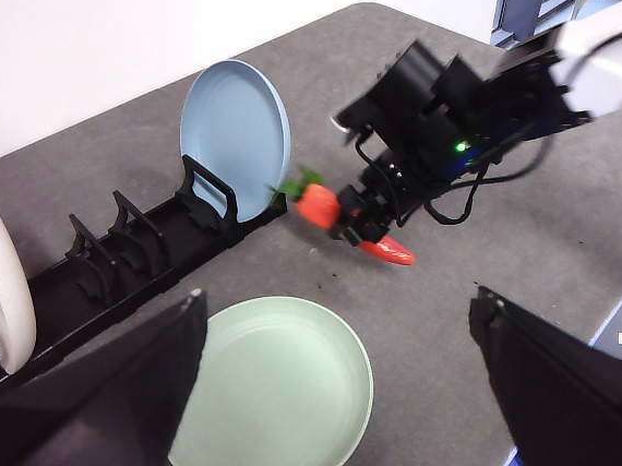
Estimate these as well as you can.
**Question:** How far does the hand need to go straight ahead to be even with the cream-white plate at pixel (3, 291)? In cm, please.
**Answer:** 23.1 cm

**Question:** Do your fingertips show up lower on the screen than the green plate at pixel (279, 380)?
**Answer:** No

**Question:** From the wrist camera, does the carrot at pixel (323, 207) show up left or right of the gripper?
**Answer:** Left

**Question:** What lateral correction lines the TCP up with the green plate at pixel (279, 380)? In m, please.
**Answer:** Left: 0.060 m

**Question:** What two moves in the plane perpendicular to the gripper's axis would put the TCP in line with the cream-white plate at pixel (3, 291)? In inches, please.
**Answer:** Left: 10.5 in, down: 5.2 in

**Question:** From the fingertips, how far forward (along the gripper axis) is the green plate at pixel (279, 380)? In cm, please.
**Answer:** 28.5 cm

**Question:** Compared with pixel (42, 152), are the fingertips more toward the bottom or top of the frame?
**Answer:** Bottom

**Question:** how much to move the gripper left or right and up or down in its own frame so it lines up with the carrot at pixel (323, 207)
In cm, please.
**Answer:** Left: 1.9 cm, down: 11.8 cm

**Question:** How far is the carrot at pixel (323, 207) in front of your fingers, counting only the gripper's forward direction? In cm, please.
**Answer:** 38.3 cm

